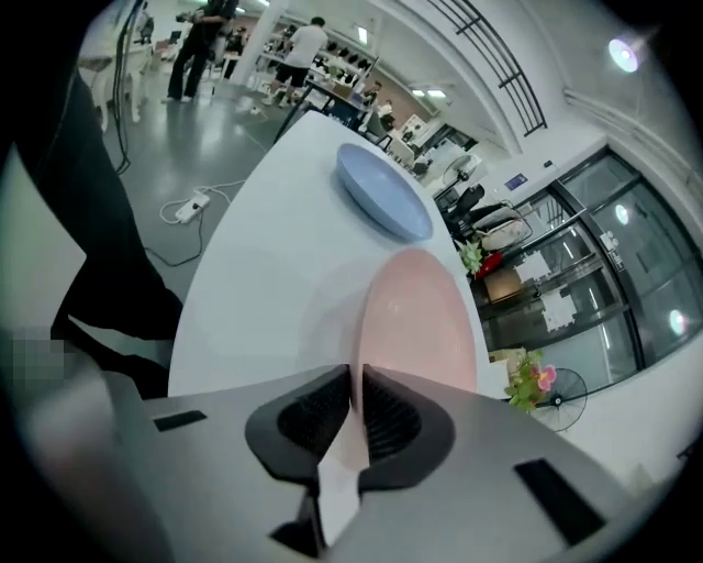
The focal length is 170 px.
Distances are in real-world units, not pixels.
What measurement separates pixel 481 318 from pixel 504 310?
0.527 metres

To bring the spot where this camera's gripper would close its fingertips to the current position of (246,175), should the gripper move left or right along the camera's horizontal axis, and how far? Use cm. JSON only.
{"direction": "left", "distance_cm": 92.2}

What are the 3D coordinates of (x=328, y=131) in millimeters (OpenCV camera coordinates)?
(-80, -441, 372)

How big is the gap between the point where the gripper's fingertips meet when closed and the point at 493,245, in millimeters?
4027

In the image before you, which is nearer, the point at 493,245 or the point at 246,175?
the point at 246,175

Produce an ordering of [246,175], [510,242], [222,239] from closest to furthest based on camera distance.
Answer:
[222,239] → [246,175] → [510,242]

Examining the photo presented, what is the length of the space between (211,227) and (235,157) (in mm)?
905

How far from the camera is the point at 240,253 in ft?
0.479

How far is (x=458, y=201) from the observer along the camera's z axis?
2621 mm

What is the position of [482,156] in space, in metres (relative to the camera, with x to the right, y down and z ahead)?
(3.807, -3.953, 3.599)

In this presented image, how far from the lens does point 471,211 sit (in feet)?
11.200

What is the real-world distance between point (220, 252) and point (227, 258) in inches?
0.43

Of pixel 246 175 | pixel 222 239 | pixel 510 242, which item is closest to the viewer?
pixel 222 239

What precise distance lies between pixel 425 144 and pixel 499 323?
26.579 feet

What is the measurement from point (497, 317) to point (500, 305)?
0.264 meters

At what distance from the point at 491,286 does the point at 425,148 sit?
703.9cm

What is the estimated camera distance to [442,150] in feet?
18.057

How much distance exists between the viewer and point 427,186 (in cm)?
465.8

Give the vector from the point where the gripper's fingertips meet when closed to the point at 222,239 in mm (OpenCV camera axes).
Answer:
(-130, -101, 33)

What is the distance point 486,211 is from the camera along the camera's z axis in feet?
10.076

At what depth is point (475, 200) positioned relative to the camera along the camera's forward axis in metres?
2.363

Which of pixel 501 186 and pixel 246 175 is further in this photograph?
pixel 501 186

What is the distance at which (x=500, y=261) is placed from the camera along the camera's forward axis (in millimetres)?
3031

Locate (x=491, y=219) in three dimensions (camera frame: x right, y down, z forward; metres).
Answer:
(2.829, -1.423, 2.838)

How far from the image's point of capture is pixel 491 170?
3.299m
